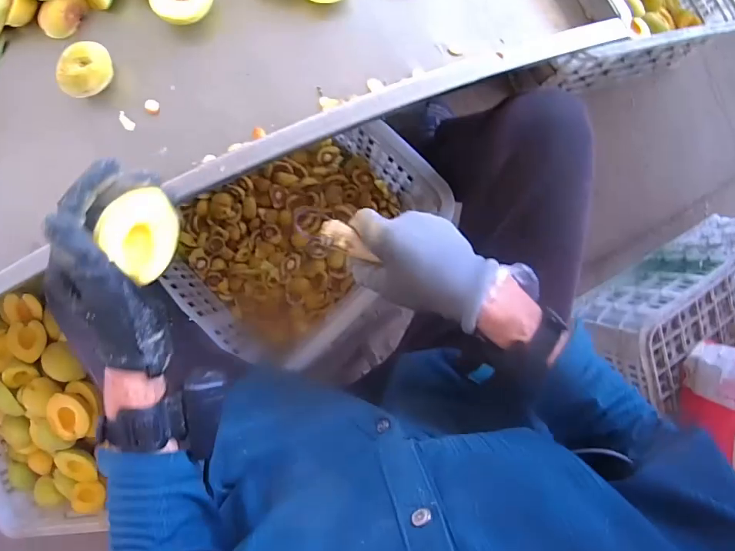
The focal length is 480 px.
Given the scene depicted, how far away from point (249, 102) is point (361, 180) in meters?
0.32

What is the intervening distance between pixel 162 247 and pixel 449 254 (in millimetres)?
213

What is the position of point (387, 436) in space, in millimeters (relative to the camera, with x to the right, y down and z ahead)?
(19, 130, 371)

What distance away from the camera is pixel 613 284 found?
84.1 centimetres

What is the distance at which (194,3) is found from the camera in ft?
1.31

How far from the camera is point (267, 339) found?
728 mm

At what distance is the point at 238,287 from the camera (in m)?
0.75

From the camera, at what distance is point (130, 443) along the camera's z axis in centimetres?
29.2

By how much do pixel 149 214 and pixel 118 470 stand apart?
0.629 feet

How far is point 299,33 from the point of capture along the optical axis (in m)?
0.45

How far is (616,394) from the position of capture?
0.32 metres

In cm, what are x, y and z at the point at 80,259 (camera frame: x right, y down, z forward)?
(-17.1, -1.1, 24.7)

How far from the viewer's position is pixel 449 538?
9.25 inches

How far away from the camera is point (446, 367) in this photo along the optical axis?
43.3cm

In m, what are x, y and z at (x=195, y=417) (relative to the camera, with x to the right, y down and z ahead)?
(-0.127, 0.108, 0.328)
